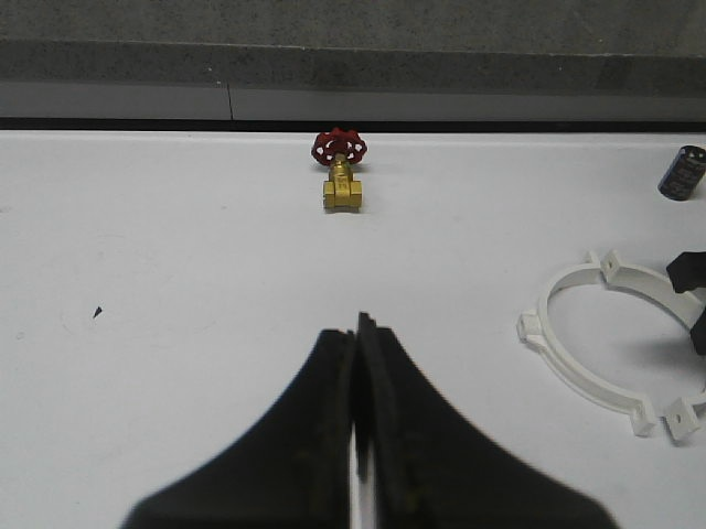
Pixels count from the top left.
[request] How far are the spot at pixel (210, 24) and the red handwheel near (339, 144) from each other in cm?
[reply] 17.0
[request] Can you measure the small dark cylinder near (683, 170) to the spot at pixel (373, 67) in cm?
[reply] 30.7
[request] From the spot at pixel (331, 462), how far is the spot at pixel (66, 143) in cm?
[reply] 57.0
[request] From where this photo was taken, how far away is the small dark cylinder near (683, 170) in cm?
[reply] 50.9
